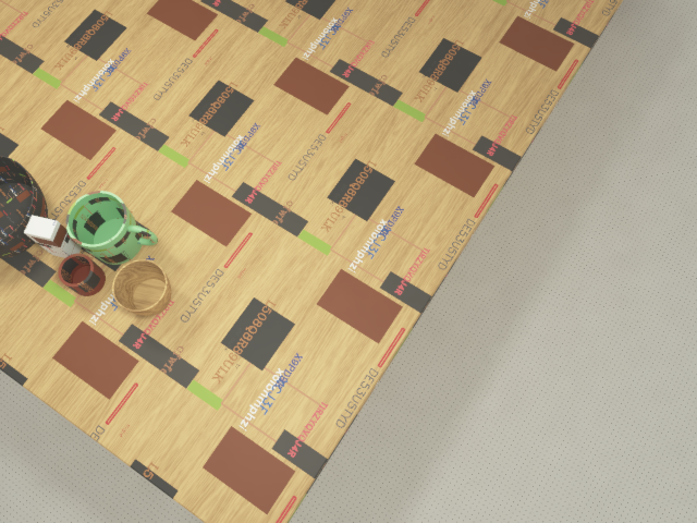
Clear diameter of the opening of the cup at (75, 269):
0.04 m
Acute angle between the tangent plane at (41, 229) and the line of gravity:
89°
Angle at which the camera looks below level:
70°
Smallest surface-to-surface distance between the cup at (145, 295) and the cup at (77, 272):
0.04 m
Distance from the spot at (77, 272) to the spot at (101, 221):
0.09 m
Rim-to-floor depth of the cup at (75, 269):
0.04 m
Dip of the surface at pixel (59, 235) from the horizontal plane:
90°
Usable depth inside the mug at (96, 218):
0.08 m
